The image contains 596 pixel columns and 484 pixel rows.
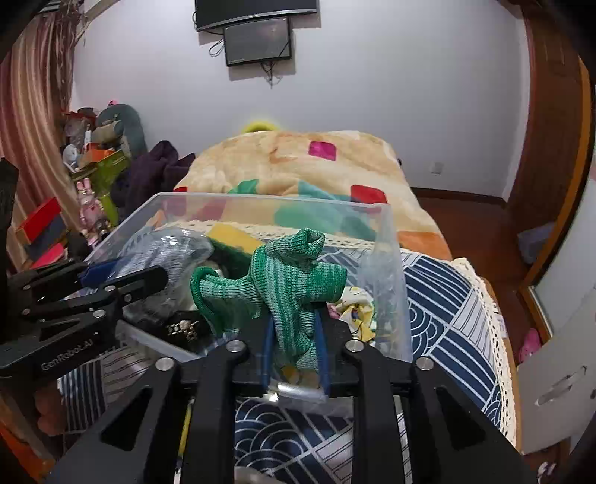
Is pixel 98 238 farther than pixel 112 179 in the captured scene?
No

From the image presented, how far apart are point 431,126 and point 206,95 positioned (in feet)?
4.980

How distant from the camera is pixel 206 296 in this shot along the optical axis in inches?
4.73

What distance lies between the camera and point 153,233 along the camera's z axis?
0.602 ft

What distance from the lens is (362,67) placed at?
1021mm

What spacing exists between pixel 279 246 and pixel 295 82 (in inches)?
56.49

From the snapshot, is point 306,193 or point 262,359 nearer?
point 262,359

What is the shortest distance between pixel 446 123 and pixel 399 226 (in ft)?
4.609

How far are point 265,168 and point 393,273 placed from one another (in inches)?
21.46

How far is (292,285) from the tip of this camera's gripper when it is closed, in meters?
0.033

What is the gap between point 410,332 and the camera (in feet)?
0.312

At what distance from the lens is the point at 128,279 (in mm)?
118

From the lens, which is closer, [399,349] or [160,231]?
[399,349]

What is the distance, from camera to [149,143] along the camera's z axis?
139.7 cm

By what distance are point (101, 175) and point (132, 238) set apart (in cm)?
145.2

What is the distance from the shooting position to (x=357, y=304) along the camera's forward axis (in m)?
0.153

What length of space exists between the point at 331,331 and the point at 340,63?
1.494 meters

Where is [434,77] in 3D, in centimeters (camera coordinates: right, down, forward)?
(93.0, -109.9, 96.1)

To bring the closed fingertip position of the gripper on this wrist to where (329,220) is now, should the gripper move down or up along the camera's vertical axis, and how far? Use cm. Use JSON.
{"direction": "up", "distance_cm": 6.2}

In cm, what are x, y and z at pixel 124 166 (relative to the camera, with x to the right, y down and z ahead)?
(-119.0, -57.9, 125.2)

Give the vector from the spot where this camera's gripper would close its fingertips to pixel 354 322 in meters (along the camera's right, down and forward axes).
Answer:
(0.041, 0.013, 0.014)

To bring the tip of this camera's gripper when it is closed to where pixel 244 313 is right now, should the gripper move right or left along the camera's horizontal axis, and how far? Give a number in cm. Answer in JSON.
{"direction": "left", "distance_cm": 2.6}

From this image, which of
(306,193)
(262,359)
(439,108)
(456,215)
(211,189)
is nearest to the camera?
(262,359)

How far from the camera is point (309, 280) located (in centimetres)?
10.4

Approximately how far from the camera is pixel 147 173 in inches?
23.80

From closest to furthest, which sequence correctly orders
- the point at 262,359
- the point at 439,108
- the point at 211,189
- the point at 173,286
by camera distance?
the point at 262,359
the point at 173,286
the point at 211,189
the point at 439,108

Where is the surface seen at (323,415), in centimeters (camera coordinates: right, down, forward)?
(2.2, 11.4, 12.6)
